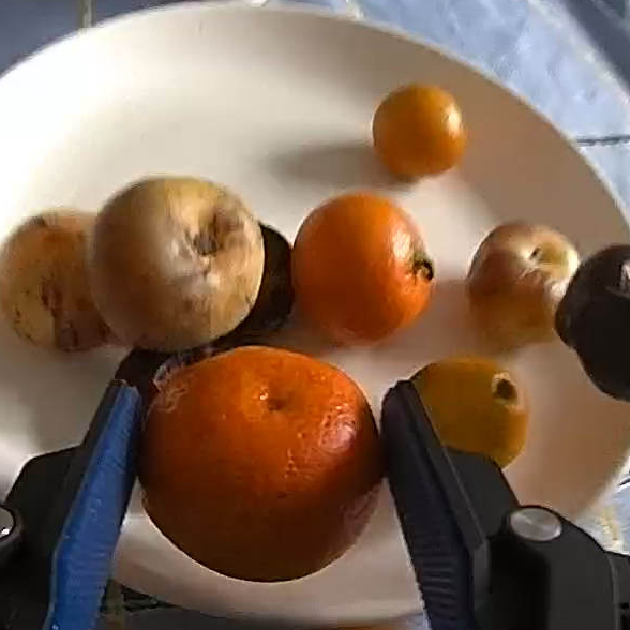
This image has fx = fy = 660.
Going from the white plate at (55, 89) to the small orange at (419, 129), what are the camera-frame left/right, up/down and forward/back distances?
Right 5.6 inches / down 0.7 inches / back 0.0 inches.
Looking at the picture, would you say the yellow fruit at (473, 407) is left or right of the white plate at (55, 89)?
Right.
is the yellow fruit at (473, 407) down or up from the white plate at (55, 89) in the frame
Down.
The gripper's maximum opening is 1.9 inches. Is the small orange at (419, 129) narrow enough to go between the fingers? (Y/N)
Y.
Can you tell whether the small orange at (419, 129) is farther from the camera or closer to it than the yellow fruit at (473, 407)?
Farther.
